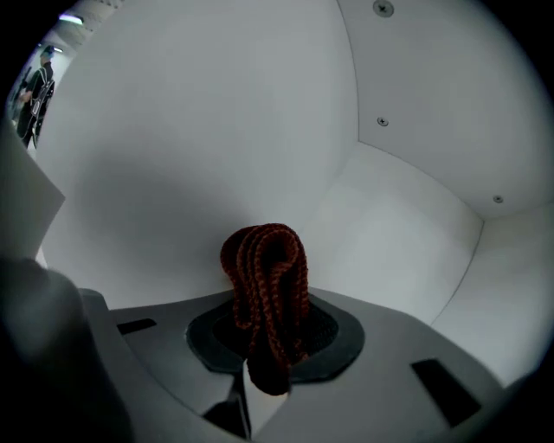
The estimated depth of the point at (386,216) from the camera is 0.150 m.
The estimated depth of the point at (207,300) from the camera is 0.068 m.
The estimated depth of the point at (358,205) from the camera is 0.171 m.
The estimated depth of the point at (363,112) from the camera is 0.124 m.
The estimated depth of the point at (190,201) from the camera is 0.066 m.
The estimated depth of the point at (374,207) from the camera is 0.160 m.
